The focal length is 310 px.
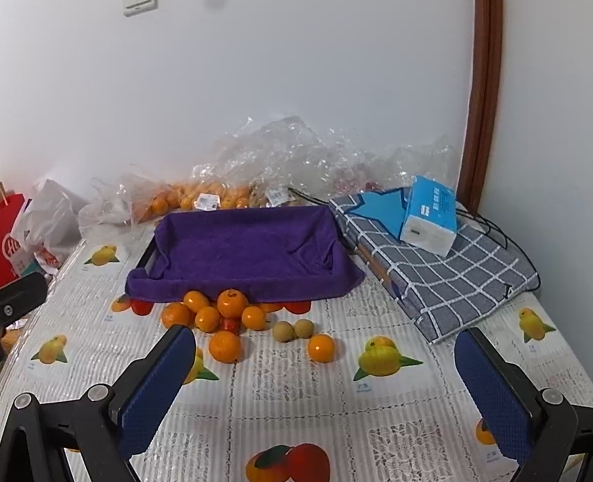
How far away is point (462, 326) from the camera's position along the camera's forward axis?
35.3cm

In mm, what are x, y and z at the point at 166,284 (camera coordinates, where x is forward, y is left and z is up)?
(431, 195, -65)

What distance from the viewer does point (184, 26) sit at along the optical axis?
0.535m

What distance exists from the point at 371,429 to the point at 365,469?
0.047 meters

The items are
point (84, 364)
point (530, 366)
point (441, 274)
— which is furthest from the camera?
point (441, 274)

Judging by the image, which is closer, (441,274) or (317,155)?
(441,274)

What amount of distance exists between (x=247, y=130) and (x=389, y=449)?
2.174 feet

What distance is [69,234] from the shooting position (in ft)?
2.195

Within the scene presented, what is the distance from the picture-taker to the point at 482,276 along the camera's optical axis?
0.420 m

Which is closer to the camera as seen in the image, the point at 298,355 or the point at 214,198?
the point at 298,355

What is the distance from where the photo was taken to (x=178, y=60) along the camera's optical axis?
0.578 m

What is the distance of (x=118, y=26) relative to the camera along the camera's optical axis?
51.1 centimetres

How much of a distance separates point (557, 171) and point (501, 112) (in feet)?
0.751

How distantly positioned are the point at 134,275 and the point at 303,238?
29.5 cm

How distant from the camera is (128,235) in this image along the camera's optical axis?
1.970 feet

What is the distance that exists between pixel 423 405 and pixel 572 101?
551 mm

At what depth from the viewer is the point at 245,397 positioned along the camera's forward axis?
0.315 m

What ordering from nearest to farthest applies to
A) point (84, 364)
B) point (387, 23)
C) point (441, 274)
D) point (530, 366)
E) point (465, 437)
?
point (465, 437)
point (530, 366)
point (84, 364)
point (441, 274)
point (387, 23)

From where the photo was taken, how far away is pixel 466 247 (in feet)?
1.592

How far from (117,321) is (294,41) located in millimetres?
634

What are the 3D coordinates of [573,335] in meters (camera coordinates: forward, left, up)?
(0.377, -0.498, -0.177)

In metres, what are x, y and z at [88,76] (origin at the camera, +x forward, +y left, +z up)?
(0.567, 0.534, 0.404)

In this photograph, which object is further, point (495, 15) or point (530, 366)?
point (495, 15)
